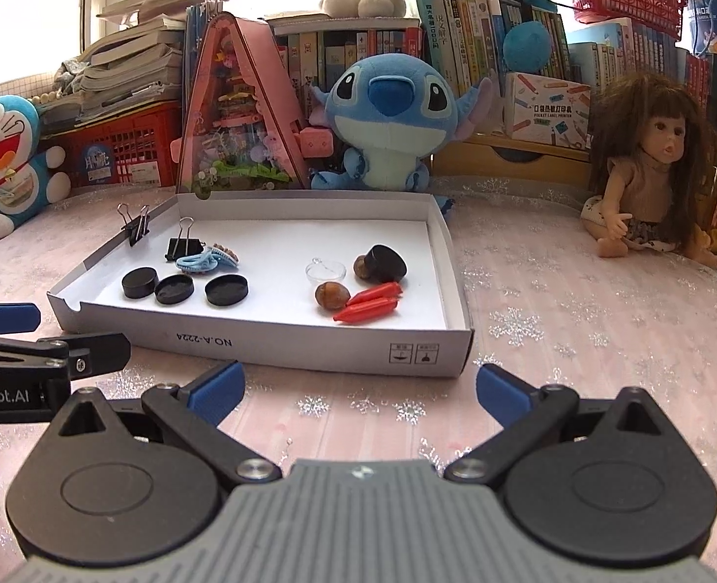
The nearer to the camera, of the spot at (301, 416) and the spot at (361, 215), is the spot at (301, 416).
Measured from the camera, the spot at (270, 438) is 17.2cm away.
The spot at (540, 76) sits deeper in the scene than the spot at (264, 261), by 8.9cm.
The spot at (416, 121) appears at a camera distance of 35.2cm.
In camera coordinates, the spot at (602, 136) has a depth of 35.4cm.
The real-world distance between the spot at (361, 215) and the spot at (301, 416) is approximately 25.6cm.
